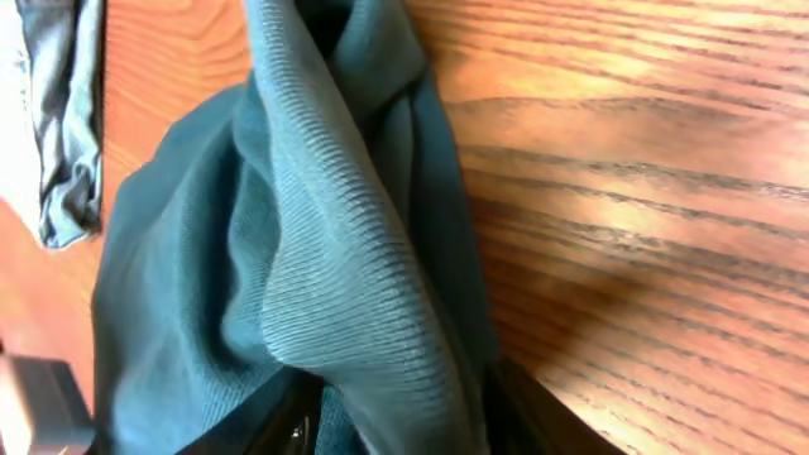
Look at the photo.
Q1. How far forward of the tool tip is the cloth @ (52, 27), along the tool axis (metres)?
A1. 0.27m

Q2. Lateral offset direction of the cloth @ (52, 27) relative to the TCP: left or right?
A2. left

